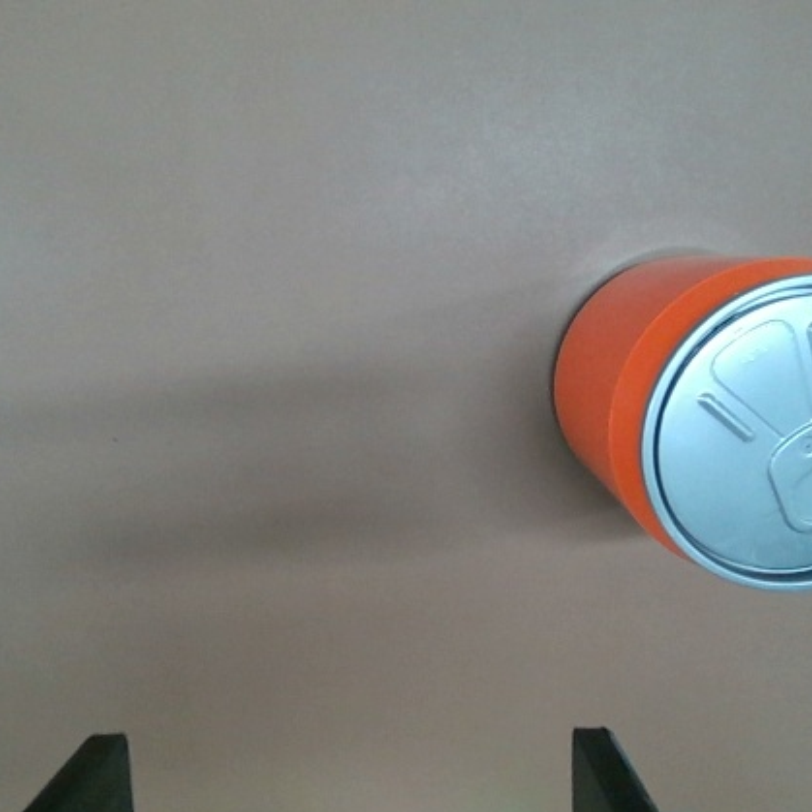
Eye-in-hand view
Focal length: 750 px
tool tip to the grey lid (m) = 0.31
